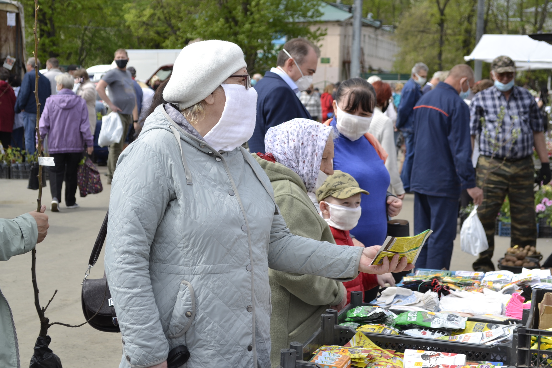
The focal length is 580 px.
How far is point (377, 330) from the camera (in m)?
2.637
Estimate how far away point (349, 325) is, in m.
2.727
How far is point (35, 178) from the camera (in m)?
4.961
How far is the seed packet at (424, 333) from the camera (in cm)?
265.2
